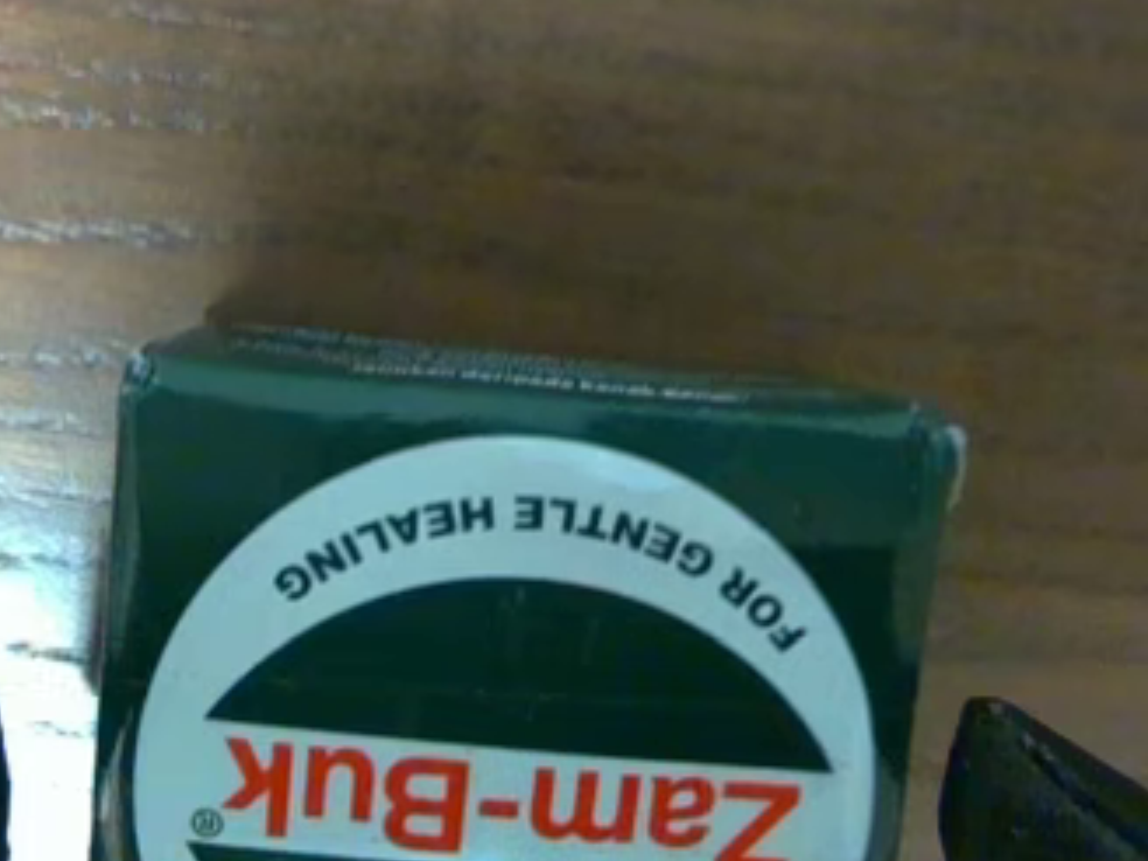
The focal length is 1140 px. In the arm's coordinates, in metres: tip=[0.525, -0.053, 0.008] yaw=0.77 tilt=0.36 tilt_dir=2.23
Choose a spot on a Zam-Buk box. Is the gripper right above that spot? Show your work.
Zam-Buk box: pixel (519, 691)
Where the gripper would land: (470, 786)
Gap right in the image ~ 0.003 m
Gap up in the image ~ 0.013 m
Image right, in the arm's axes = (cos(yaw), sin(yaw)) = (cos(0.77), sin(0.77)) = (0.718, 0.696)
Image up, in the arm's axes = (-sin(yaw), cos(yaw)) = (-0.696, 0.718)
Move = gap right * image right + gap up * image up = 0.003 * (0.718, 0.696) + 0.013 * (-0.696, 0.718) = (-0.007, 0.011) m
Target = tip + move = (0.525, -0.053) + (-0.007, 0.011) = (0.518, -0.042) m
Distance to move = sqrt((-0.007)**2 + 0.011**2) = 0.013 m
Lined up (within 0.02 m)? 0.013 < 0.02, so yes
